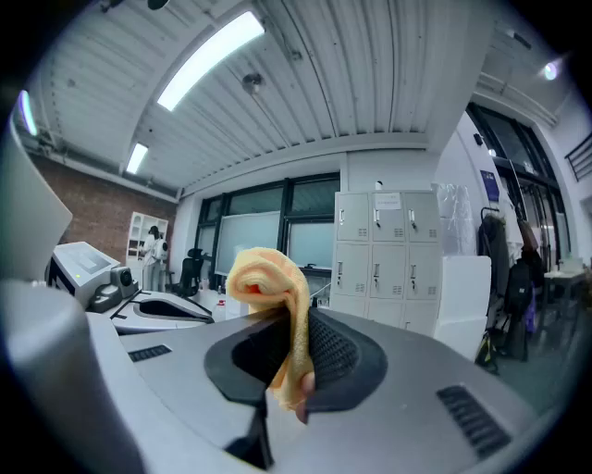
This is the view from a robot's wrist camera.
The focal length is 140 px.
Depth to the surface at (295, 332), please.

4 in

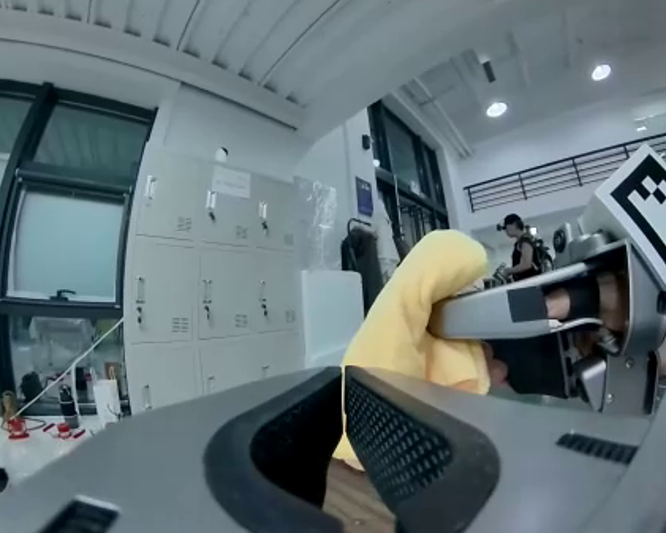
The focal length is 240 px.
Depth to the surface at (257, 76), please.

66 in

